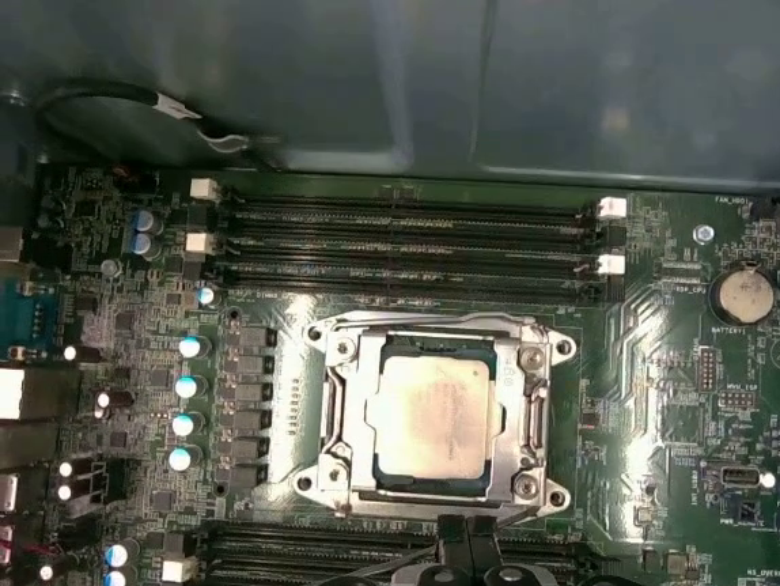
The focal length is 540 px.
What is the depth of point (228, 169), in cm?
21.0
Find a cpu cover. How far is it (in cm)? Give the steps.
Location: (523, 408)
Opposite edges: (322, 410), (546, 419)
Apparent span = sqrt((546 - 322)^2 + (419 - 410)^2) = 224 px
Physical span ≈ 8.2 cm
Depth = focal length * physical span / apparent span = 540 * 8.2 / 224 = 19.8 cm
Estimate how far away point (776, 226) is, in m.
0.205
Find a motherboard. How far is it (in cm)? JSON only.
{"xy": [654, 354], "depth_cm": 20.2}
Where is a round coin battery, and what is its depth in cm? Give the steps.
Location: (743, 293)
Opposite edges: (714, 313), (770, 280)
Apparent span = sqrt((770 - 714)^2 + (313 - 280)^2) = 65 px
Physical span ≈ 2.3 cm
Depth = focal length * physical span / apparent span = 540 * 2.3 / 65 = 19.1 cm
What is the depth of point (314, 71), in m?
0.146
